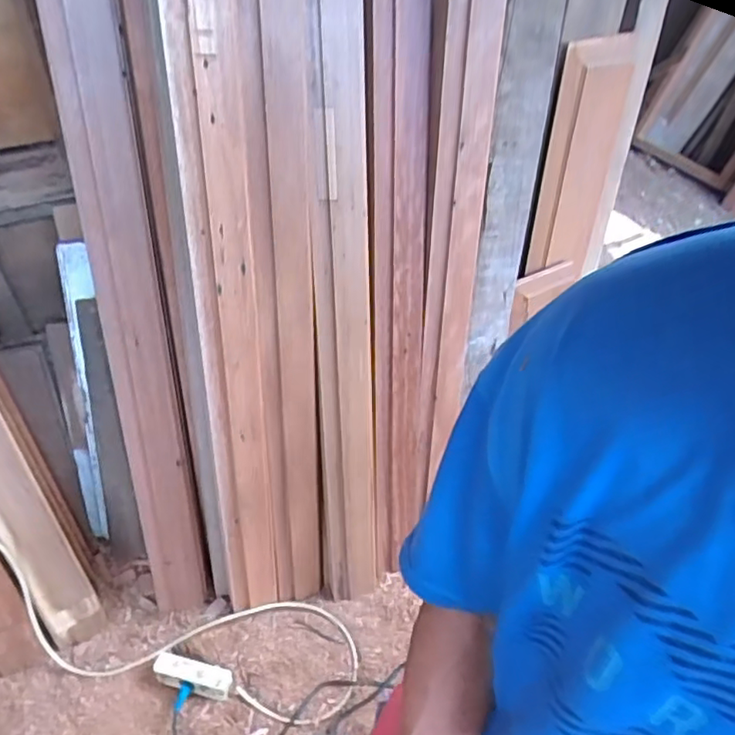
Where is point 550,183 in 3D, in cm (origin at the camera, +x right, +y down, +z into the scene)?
(38.5, -38.8, 125.9)

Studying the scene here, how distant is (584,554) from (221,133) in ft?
2.603

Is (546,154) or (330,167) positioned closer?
(330,167)

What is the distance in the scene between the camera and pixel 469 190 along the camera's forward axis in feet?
3.645

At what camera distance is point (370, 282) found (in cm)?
115.2

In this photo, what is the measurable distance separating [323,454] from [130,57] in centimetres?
78.1

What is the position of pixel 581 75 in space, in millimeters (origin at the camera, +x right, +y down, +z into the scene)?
(425, -579, 1183)

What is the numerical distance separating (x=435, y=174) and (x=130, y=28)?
550 mm

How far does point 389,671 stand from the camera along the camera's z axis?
4.229 ft

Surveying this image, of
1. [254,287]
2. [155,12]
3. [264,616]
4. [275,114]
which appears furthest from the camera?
[264,616]

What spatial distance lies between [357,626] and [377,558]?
155 millimetres

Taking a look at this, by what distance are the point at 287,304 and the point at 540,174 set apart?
1.964 ft

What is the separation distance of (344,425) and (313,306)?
0.268 m

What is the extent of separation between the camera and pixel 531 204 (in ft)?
4.110

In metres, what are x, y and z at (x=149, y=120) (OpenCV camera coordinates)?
(-0.315, -0.357, 0.863)

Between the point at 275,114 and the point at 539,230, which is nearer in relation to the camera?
the point at 275,114

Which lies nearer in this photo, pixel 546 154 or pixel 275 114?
pixel 275 114

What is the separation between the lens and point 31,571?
1.199 metres

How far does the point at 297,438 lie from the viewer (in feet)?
3.913

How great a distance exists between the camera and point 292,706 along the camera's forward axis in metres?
1.223

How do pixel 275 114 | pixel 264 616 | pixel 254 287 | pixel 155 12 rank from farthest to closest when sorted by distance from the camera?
1. pixel 264 616
2. pixel 254 287
3. pixel 275 114
4. pixel 155 12

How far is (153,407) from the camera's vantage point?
3.695ft

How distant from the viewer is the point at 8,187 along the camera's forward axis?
3.625 feet
